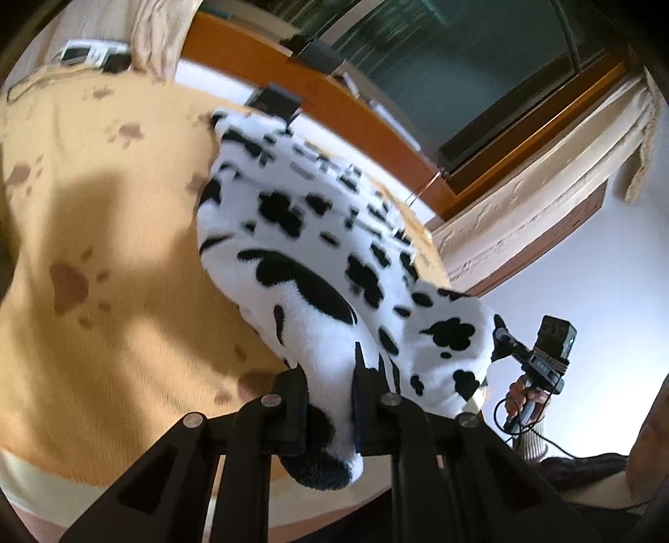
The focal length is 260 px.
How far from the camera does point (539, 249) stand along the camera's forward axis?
60.01 inches

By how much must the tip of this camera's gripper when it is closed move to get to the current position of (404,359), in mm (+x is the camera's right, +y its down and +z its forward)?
(102, 71, 206)

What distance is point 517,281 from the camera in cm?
170.3

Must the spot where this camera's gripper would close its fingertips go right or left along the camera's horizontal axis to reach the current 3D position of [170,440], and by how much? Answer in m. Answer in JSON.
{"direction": "left", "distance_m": 0.048}

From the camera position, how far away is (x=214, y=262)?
17.5 cm

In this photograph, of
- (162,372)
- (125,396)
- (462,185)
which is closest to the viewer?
(125,396)

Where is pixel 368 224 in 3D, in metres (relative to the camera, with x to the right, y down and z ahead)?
(0.070, -0.109, 0.468)

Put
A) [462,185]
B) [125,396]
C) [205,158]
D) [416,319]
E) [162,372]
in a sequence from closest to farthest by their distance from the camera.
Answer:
1. [125,396]
2. [162,372]
3. [205,158]
4. [416,319]
5. [462,185]

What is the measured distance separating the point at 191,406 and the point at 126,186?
0.22m

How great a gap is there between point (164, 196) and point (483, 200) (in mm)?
1071

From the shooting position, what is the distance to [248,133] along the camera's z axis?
34.5 cm

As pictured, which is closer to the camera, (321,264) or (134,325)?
(134,325)

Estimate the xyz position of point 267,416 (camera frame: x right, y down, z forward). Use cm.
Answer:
(-2.1, 4.4, 7.5)

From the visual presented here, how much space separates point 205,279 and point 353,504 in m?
0.26

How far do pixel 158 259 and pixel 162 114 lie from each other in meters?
0.29

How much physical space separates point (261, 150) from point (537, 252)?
212.9cm

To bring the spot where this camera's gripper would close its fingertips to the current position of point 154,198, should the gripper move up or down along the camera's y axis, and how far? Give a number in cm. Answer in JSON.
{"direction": "up", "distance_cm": 12.3}

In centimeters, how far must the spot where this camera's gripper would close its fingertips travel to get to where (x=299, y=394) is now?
4.4

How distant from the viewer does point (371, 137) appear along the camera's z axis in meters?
0.64

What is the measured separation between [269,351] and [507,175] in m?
1.10

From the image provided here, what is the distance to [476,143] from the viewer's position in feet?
2.74

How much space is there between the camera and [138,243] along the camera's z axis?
0.18m

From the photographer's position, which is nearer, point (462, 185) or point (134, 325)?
point (134, 325)

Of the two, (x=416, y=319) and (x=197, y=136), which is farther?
(x=416, y=319)

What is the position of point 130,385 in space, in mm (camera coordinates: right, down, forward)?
(-135, 68, 124)

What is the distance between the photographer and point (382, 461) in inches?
8.98

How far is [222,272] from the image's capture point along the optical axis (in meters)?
0.17
